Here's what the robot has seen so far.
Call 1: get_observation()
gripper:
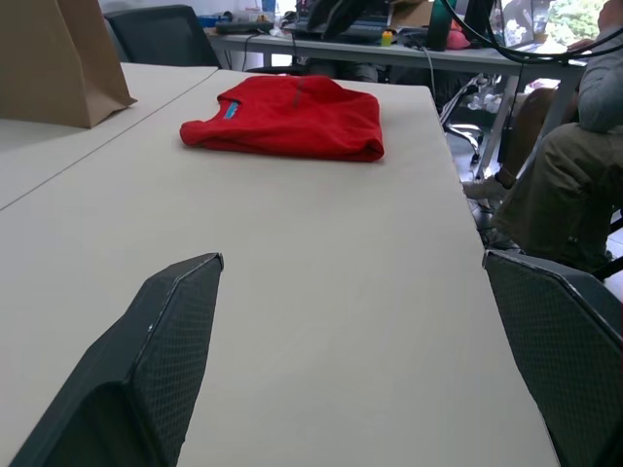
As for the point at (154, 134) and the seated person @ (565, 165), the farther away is the seated person @ (565, 165).
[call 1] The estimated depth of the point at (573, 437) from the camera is 2.6 in.
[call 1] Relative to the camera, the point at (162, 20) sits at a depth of 39.9 in.
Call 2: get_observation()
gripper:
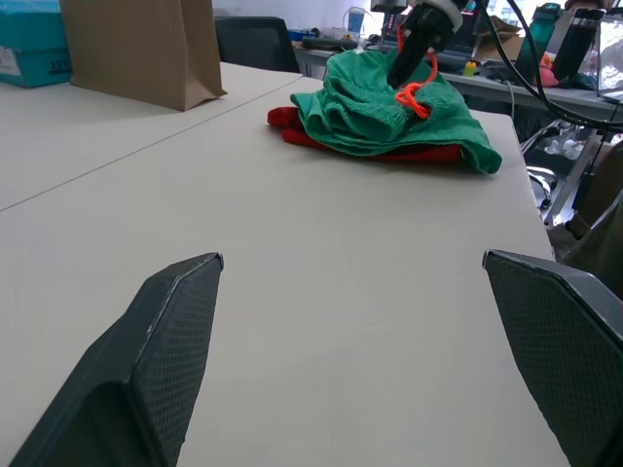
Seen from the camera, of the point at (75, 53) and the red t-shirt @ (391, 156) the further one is the point at (75, 53).
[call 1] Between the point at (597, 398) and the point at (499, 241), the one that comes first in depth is the point at (597, 398).
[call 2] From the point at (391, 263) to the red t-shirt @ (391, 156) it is 7.7 in.
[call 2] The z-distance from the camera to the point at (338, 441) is 5.9 in.
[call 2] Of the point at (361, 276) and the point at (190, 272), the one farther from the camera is the point at (361, 276).
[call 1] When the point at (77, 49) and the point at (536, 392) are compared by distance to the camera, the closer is the point at (536, 392).
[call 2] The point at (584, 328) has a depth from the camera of 2.5 in.
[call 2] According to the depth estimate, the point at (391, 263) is 10.2 in from the camera.
